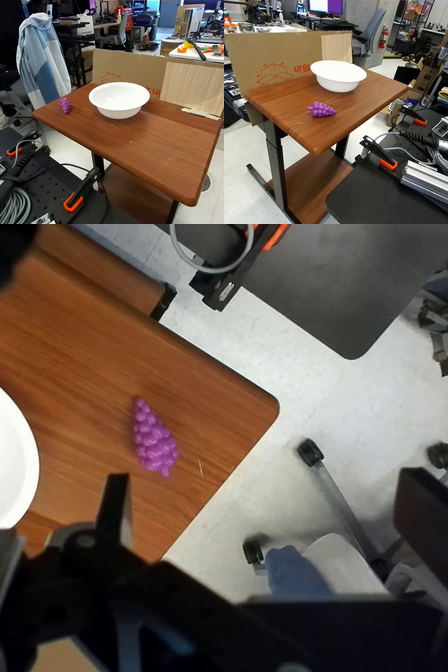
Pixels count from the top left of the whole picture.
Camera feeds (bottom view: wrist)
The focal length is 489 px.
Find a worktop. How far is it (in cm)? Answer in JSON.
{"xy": [75, 344], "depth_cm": 45.9}
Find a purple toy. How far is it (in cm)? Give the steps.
Position in the image: (155, 441)
Edge pixels: (150, 407), (160, 474)
Apparent size = sqrt((160 - 150)**2 + (474 - 407)**2) = 68 px
Real size ~ 6.7 cm
Depth = focal length * real size / apparent size = 489 * 6.7 / 68 = 48.2 cm
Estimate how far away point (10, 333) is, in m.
0.450
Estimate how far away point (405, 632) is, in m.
0.086
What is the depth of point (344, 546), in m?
1.213
